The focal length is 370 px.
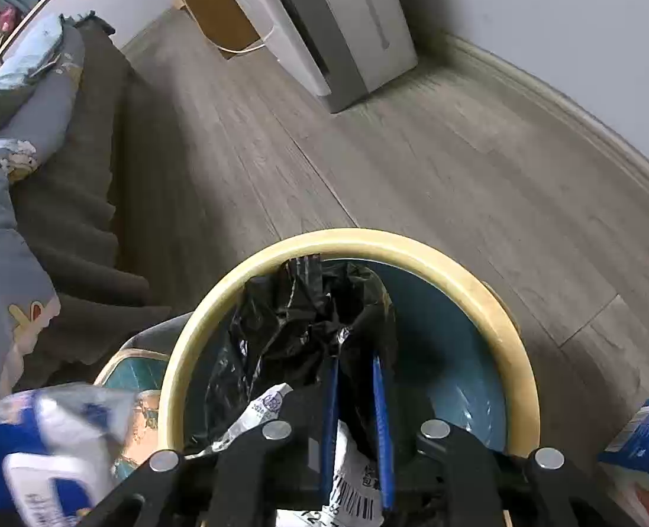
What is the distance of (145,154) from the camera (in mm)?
1021

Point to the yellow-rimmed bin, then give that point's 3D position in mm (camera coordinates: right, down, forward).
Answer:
[507, 325], at (98, 33, 175)

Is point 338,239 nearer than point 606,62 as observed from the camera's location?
Yes

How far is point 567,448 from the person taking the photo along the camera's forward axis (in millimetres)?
315

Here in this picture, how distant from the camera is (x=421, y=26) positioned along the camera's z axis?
2.114 ft

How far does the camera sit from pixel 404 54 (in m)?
0.659

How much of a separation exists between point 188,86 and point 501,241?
45.94 inches

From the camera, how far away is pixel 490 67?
0.542 meters

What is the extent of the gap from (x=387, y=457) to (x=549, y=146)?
0.592 metres

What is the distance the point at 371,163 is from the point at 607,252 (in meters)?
0.411

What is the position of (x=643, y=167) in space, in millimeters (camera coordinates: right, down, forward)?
(431, -138, 342)

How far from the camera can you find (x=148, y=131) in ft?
3.598

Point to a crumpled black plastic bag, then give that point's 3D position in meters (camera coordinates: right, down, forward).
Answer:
(296, 325), at (-0.010, 0.021, 0.125)

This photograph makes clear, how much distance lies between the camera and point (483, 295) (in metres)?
0.188

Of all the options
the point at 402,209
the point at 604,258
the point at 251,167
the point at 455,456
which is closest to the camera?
the point at 455,456

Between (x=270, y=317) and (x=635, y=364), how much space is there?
17.87 inches

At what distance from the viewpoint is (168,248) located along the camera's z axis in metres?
0.749

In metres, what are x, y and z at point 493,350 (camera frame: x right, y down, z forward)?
(0.092, 0.048, 0.181)

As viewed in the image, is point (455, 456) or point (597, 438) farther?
point (597, 438)
